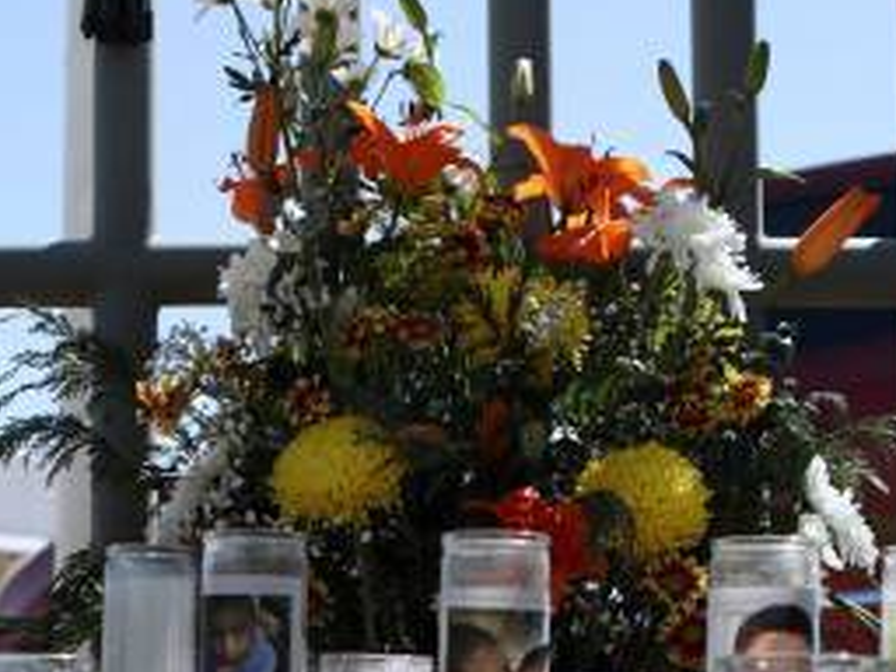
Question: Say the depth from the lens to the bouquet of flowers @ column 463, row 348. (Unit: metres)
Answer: 2.24

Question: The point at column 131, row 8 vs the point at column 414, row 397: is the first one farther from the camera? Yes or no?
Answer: Yes

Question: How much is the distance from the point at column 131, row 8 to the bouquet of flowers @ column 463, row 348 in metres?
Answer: 0.59

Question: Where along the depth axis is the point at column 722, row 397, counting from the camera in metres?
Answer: 2.26

